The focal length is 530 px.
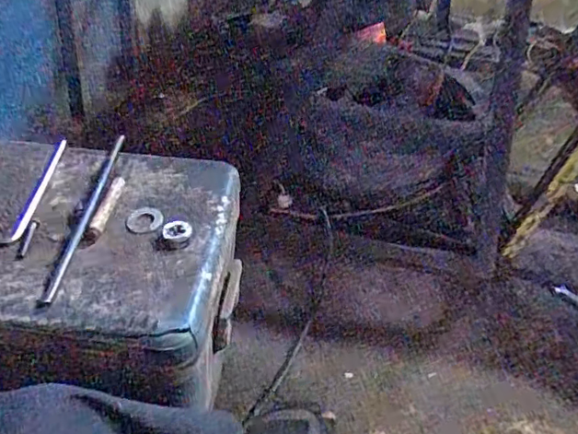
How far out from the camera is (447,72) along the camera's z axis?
3.515 feet

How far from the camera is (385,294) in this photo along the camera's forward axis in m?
1.058

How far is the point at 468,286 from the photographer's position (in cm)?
110.5

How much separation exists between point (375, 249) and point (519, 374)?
0.339 meters

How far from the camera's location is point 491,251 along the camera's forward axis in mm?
1152

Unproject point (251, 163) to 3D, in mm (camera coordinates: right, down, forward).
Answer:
(-78, -111, 1087)

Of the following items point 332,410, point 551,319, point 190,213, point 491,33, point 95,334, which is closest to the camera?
point 95,334

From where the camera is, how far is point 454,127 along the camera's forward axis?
115.1 cm

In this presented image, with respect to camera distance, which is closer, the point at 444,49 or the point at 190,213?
the point at 190,213

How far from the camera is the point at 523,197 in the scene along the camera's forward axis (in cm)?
114.8

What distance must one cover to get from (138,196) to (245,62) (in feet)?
1.481

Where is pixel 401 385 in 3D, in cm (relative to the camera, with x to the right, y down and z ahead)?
(19.0, 28.4, 92.6)

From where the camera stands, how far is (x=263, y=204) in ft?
3.653

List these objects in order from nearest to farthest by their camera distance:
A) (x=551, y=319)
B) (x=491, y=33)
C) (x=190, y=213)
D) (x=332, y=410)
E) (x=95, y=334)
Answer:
1. (x=95, y=334)
2. (x=190, y=213)
3. (x=332, y=410)
4. (x=491, y=33)
5. (x=551, y=319)

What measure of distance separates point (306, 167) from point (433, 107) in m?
0.295

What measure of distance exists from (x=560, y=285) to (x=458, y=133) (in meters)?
0.393

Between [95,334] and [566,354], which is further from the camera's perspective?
[566,354]

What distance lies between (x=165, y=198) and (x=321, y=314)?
18.39 inches

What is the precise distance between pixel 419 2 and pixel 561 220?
0.579 meters

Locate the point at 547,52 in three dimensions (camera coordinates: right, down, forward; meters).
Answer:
(0.507, -0.326, 1.053)

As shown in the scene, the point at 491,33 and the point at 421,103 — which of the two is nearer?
the point at 491,33

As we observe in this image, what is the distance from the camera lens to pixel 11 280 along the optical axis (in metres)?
0.548

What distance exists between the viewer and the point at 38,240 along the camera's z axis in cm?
60.4
